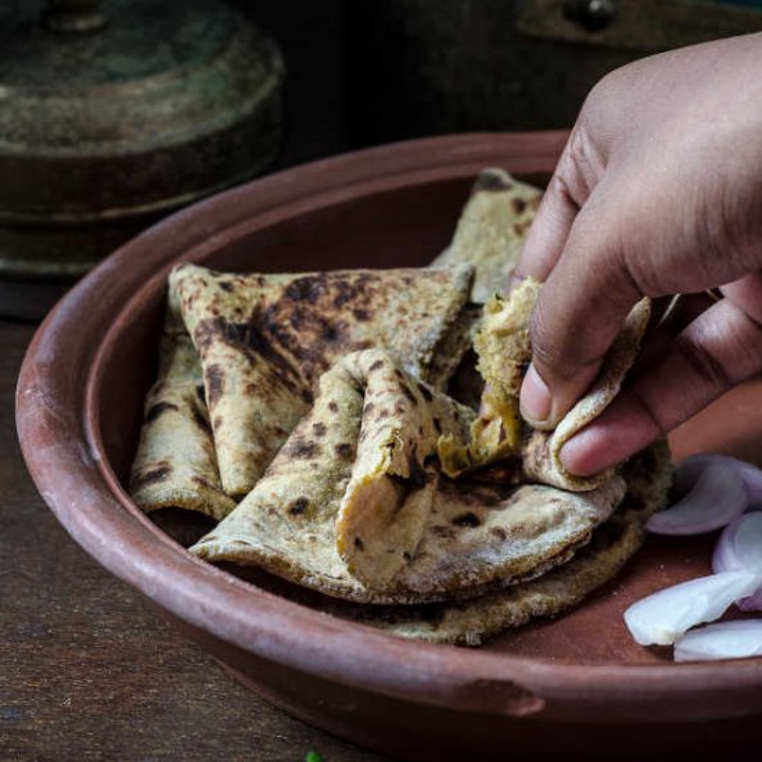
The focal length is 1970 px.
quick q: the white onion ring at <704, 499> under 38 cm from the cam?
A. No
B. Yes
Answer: A
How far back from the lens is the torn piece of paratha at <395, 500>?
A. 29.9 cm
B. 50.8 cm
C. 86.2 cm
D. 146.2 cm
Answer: B
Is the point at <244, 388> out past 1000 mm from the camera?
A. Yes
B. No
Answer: B
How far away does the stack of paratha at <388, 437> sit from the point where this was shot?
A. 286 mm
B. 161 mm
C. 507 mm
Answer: C
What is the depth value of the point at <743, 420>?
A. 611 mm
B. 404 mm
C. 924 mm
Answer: A
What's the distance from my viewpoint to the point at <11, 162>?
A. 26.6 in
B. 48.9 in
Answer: A
